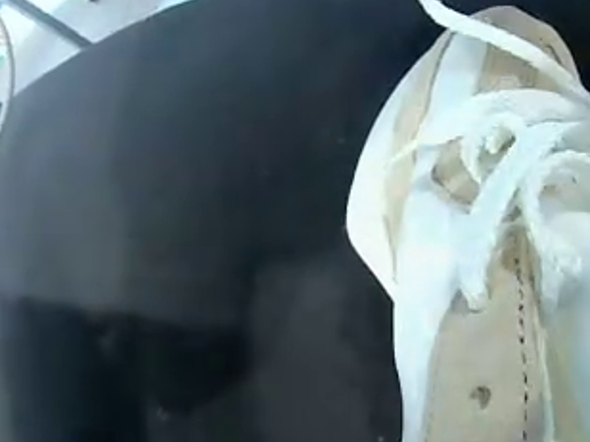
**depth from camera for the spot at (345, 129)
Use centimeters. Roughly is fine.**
24 cm

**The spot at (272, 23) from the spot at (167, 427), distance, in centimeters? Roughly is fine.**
30 cm

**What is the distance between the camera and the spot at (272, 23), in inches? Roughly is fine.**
12 in

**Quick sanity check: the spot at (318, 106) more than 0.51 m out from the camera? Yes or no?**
no

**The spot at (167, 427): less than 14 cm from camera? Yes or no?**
no

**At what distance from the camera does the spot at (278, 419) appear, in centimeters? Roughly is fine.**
21 cm

